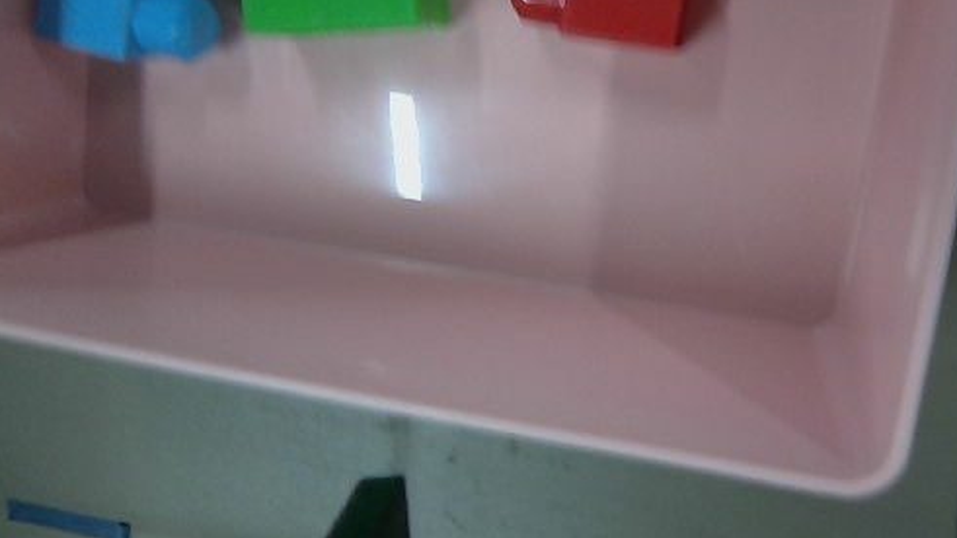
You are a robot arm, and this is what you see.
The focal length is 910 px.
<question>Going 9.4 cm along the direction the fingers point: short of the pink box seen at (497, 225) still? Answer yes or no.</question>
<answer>yes</answer>
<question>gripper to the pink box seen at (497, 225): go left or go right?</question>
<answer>left</answer>
